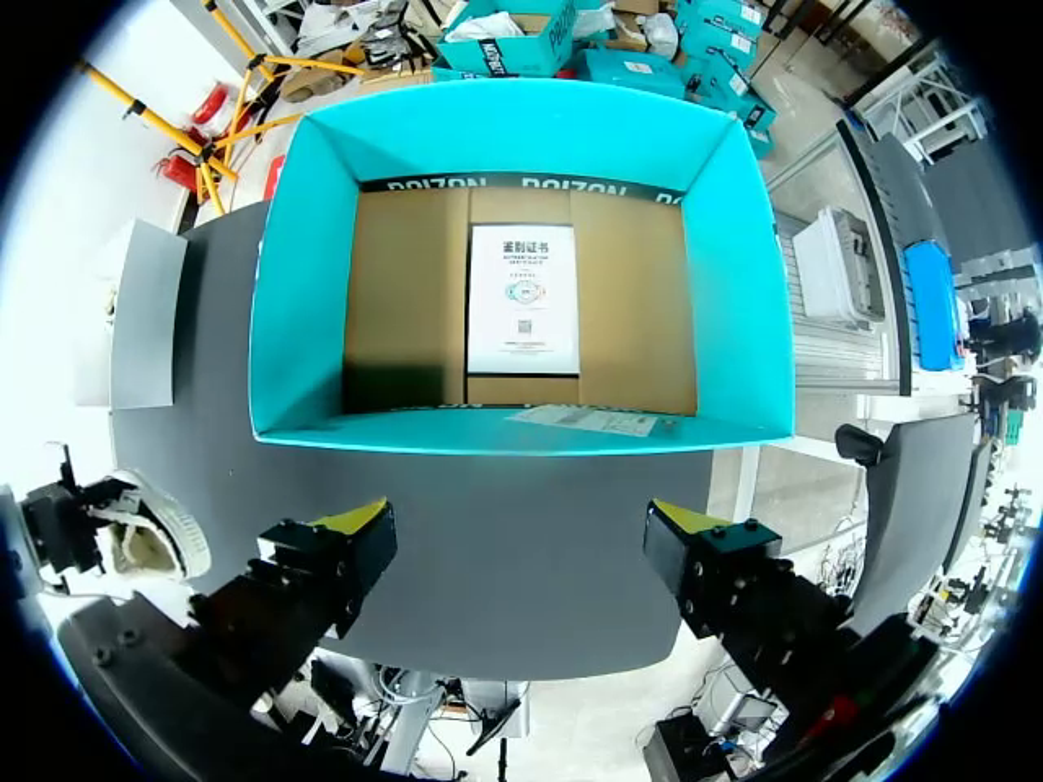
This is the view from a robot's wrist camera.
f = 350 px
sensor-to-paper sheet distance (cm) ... 34.7
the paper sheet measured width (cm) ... 11.3
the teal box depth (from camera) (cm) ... 23.7
